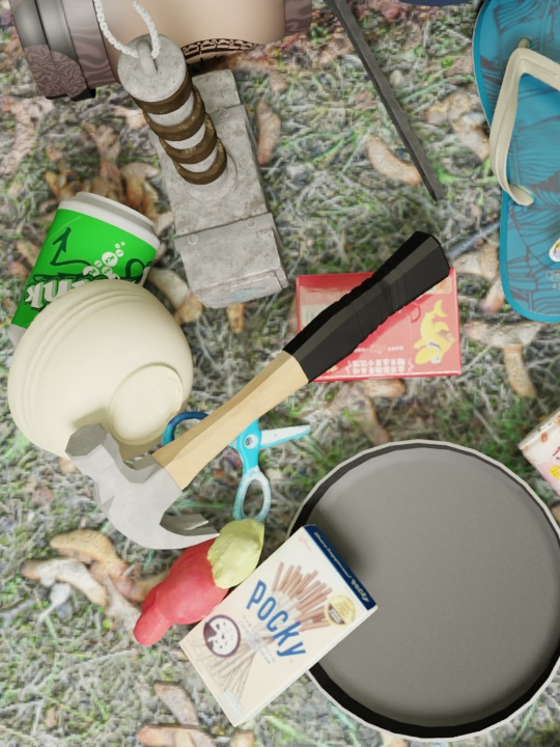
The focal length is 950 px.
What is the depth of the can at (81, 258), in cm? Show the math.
Opposite edges: (78, 192), (15, 343)
Real size across the view ≈ 13.5 cm
Size in the image = √((78 − 15)² + (343 − 192)²) = 164 px
Depth = focal length × real size / size in the image = 950 × 13.5 / 164 = 78.2 cm
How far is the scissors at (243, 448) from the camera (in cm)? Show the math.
Opposite edges: (162, 434), (310, 433)
Real size across the view ≈ 11.8 cm
Size in the image = √((310 − 162)² + (434 − 433)²) = 148 px
Depth = focal length × real size / size in the image = 950 × 11.8 / 148 = 75.7 cm
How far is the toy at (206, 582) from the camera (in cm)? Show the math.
Opposite edges: (135, 640), (260, 521)
Real size across the view ≈ 13.6 cm
Size in the image = √((260 − 135)² + (640 − 521)²) = 173 px
Depth = focal length × real size / size in the image = 950 × 13.6 / 173 = 74.7 cm
